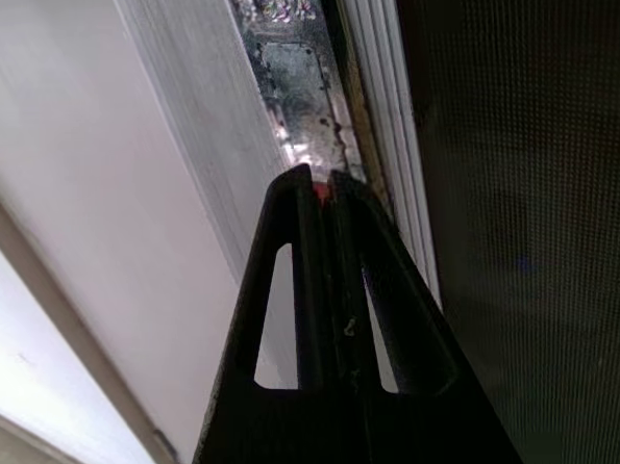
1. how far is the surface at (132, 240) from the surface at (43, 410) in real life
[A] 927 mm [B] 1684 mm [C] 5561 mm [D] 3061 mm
A
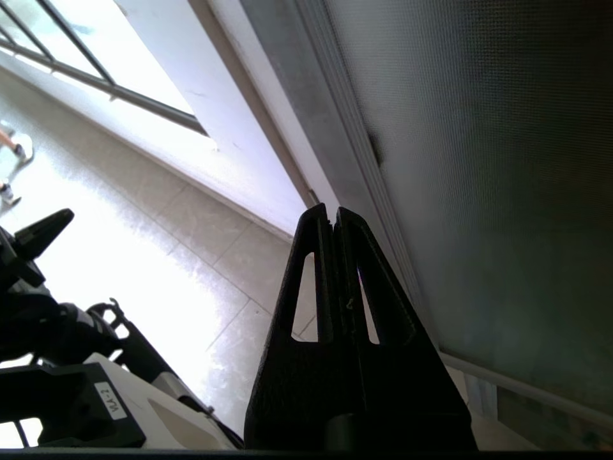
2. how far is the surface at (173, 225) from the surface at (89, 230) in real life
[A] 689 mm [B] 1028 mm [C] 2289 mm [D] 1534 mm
A
